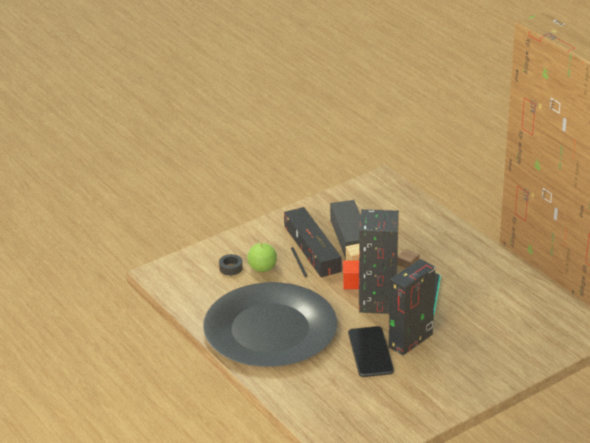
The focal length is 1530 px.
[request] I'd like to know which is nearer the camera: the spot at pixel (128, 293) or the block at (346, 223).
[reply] I'd say the block at (346, 223).
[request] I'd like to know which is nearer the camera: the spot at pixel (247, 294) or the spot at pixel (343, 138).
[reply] I'd say the spot at pixel (247, 294).
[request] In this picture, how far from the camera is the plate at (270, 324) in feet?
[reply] Approximately 10.0 feet.
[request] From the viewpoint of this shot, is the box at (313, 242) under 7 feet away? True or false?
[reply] False.
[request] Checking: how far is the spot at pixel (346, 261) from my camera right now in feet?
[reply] 10.4 feet.
